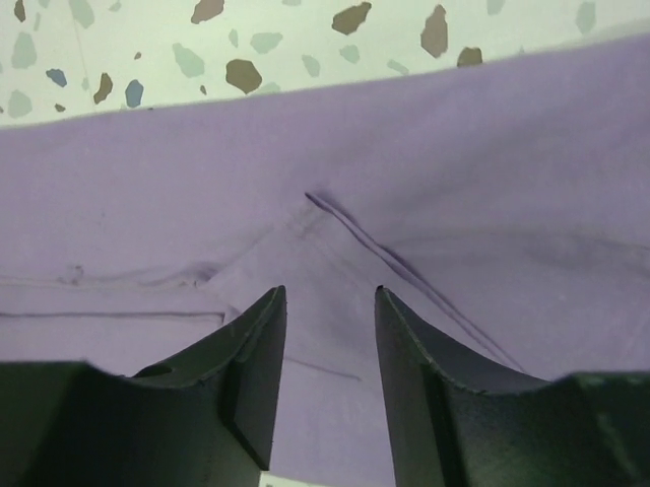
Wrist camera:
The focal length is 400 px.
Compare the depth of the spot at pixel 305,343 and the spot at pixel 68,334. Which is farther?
spot at pixel 68,334
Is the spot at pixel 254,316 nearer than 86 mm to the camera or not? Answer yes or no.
no
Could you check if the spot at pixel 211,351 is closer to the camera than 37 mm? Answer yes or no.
no
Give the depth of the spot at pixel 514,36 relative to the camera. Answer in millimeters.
168
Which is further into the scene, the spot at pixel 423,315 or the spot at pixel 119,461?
spot at pixel 423,315
